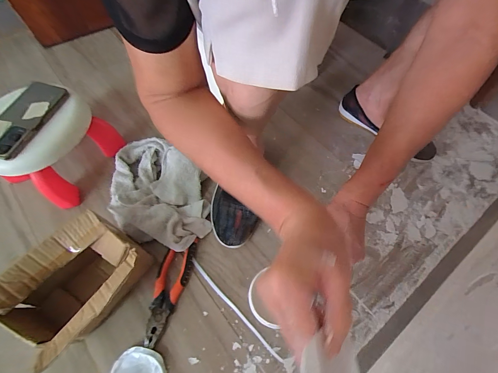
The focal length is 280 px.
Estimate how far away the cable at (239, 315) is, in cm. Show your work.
Opposite edges: (192, 261), (281, 362)
Actual span ≈ 23.5 cm
Span in pixels = sqrt((281 - 192)^2 + (362 - 261)^2) = 135 px
Distance from the camera = focal length * actual span / span in pixels = 280 * 23.5 / 135 = 48.7 cm
